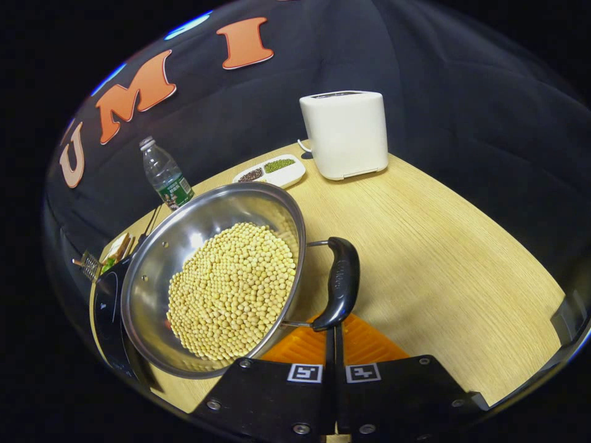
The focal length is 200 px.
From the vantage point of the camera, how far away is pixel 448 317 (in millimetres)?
109

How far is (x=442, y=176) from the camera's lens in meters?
0.55

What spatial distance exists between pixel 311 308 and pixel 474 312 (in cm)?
15.2

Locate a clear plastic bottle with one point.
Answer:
[165,175]

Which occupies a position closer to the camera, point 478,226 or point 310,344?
point 310,344

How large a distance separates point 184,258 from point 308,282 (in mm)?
196

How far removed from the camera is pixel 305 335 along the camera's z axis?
99mm

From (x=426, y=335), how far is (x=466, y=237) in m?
0.13

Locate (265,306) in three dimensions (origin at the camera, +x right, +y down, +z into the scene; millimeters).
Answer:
(-32, 90, 172)

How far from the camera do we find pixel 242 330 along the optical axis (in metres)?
0.16

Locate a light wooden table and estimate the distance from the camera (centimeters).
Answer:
(442, 259), 15.3 centimeters

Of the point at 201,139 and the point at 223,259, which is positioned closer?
the point at 223,259

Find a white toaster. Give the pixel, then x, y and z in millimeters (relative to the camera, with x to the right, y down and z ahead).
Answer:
(346, 131), at (65, -141, 240)

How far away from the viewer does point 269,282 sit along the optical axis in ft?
0.63

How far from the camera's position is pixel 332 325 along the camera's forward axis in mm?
97

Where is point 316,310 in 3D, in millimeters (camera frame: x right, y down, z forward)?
(16, 92, 162)

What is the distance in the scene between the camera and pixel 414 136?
561 mm

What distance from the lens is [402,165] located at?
0.974 ft

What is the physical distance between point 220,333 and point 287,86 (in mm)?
672

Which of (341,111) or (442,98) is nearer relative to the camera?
(341,111)
